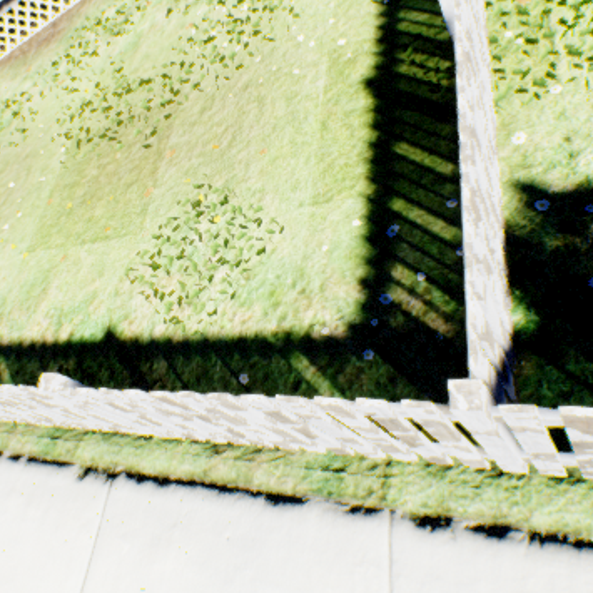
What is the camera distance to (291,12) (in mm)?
6096

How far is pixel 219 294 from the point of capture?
475 cm

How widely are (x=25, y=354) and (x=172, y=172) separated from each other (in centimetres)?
255

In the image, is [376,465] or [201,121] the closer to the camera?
[376,465]

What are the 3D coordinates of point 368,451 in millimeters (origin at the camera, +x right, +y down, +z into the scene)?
(396, 893, 3419)

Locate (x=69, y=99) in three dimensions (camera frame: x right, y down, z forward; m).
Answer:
(-3.65, -3.16, 7.83)

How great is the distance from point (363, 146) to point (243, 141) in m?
1.42

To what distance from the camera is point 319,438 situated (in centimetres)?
328

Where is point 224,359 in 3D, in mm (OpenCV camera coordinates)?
(-615, 491, 4438)

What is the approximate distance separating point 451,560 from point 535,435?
3.66 ft

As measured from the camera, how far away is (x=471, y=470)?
3.34 metres

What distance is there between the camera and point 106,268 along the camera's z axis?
221 inches

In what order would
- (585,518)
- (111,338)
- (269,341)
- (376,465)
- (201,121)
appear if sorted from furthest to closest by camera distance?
1. (201,121)
2. (111,338)
3. (269,341)
4. (376,465)
5. (585,518)

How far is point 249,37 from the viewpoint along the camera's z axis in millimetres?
6245

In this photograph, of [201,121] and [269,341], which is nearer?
[269,341]

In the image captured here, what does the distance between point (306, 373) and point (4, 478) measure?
3.03 m

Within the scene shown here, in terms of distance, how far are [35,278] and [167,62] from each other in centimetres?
343

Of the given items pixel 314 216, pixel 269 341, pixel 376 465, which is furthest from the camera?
pixel 314 216

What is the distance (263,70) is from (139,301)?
2.98 m

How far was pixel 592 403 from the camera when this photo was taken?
327 cm

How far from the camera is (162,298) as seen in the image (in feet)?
16.5

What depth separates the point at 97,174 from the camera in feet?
21.3

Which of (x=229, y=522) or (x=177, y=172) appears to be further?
(x=177, y=172)
